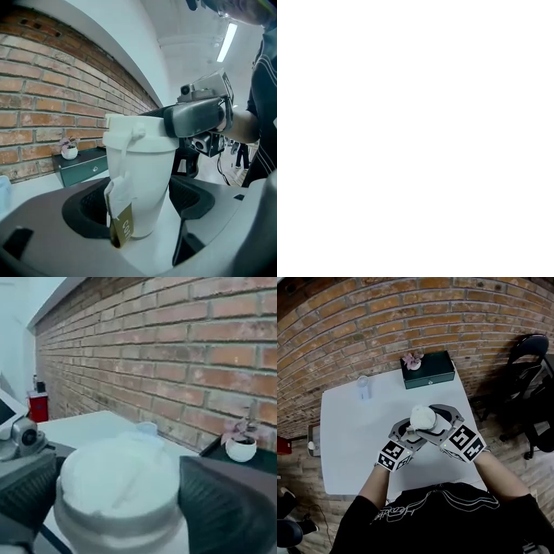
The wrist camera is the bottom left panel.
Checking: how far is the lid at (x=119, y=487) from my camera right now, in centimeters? around 9.0cm
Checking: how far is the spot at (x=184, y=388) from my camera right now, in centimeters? around 46.2cm
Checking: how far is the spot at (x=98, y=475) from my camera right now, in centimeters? around 9.4cm
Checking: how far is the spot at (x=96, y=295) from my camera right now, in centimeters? around 66.1cm
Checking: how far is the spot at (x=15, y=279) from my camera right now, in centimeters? around 142.4cm
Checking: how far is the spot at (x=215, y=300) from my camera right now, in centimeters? around 32.7cm
